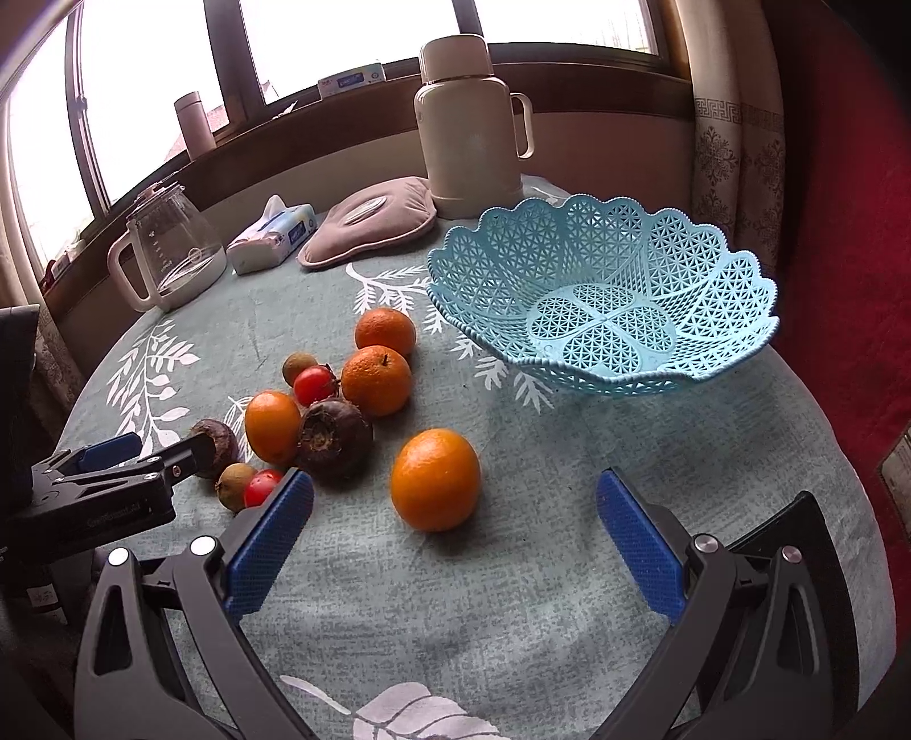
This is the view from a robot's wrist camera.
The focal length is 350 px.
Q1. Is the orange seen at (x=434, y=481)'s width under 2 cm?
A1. No.

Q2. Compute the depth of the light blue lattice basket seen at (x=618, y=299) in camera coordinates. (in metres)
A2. 0.233 m.

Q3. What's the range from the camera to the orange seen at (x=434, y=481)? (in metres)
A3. 0.130 m.

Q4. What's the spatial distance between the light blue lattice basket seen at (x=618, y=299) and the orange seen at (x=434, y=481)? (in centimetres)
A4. 19.1 cm.

